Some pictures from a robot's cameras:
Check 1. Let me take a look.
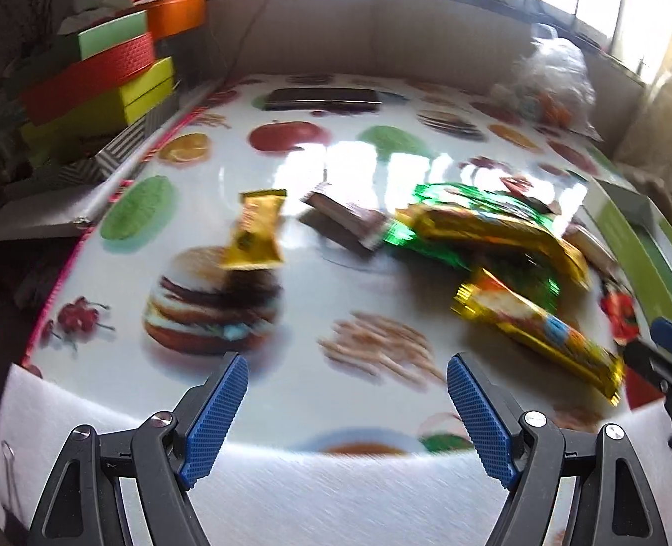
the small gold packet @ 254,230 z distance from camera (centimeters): 19.3
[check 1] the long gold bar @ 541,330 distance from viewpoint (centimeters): 14.6
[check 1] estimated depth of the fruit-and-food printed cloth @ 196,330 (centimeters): 16.8
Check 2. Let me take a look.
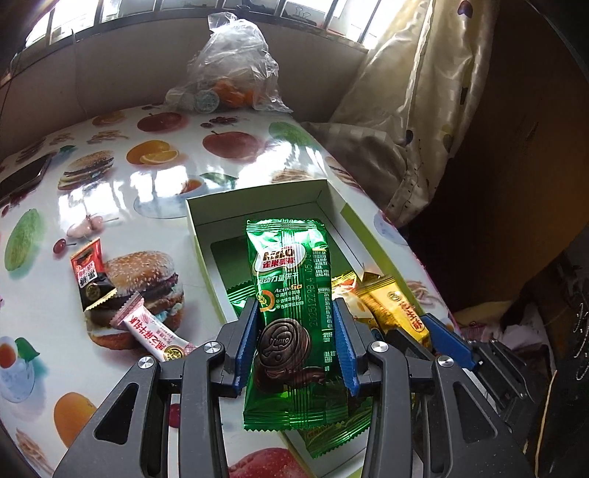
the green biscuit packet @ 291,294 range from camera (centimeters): 11.6
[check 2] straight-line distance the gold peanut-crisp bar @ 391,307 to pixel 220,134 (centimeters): 32.8
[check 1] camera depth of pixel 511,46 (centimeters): 44.2
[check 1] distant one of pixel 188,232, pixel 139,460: pixel 188,232
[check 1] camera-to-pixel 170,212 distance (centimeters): 23.4
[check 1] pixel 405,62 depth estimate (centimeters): 51.2
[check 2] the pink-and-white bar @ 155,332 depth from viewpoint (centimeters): 12.2
